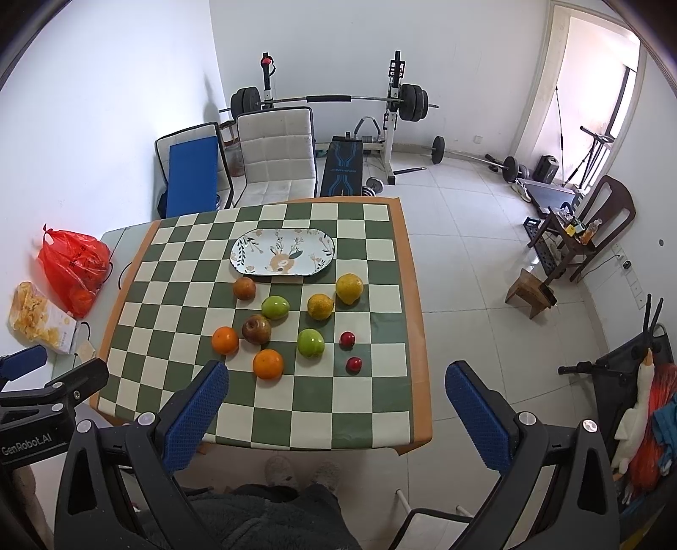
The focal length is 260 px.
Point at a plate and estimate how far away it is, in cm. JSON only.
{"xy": [285, 251], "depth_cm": 69.5}
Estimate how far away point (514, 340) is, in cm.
130.1
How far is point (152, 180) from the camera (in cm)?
112.5
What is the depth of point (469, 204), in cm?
196.7
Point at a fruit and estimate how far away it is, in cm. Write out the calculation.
Pixel: (257, 327)
Endpoints: (241, 327), (271, 330)
Size in pixels = √((271 − 241)² + (330 − 327)²) = 30 px
True size ≈ 6.5 cm
Depth = focal length × true size ÷ size in pixels = 260 × 6.5 ÷ 30 = 56.3 cm
